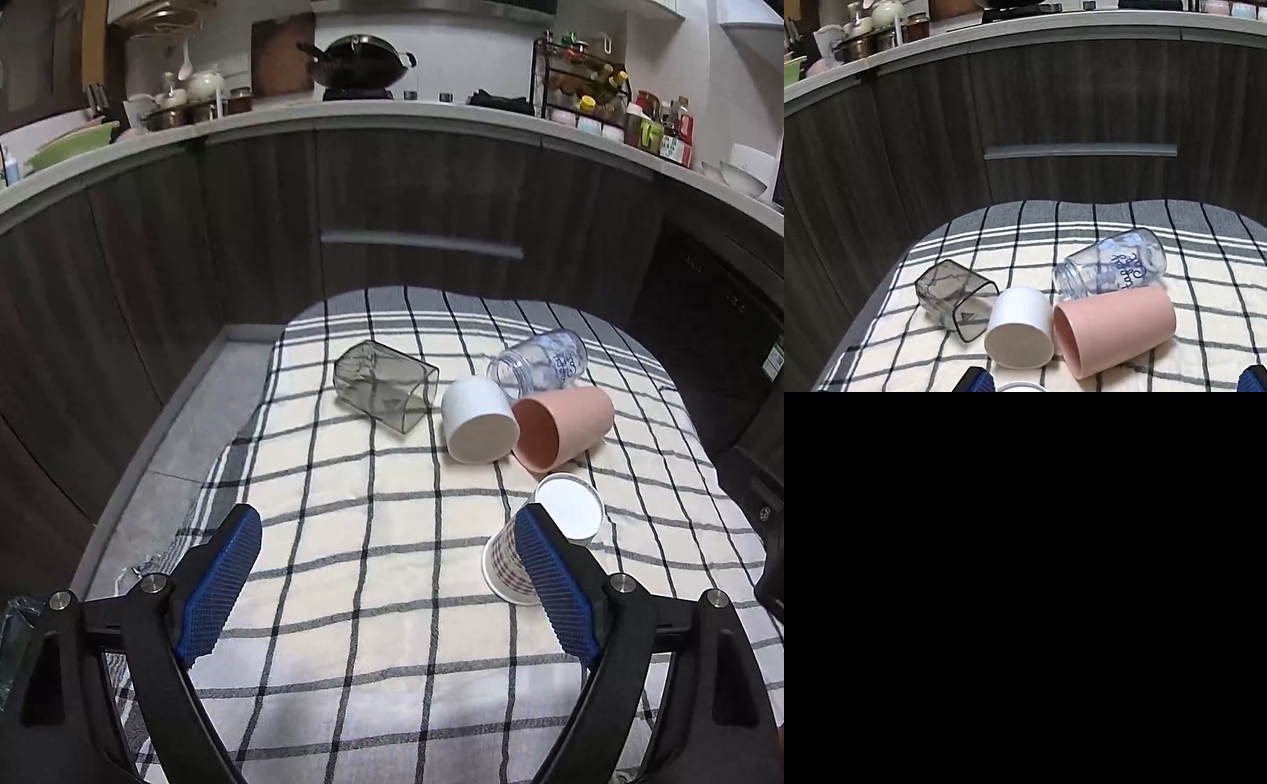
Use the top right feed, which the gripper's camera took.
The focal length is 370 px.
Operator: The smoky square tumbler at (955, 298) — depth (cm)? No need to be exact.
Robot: 38 cm
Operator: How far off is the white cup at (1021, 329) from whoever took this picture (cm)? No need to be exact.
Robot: 32 cm
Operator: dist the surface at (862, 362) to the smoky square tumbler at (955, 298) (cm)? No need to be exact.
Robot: 15 cm
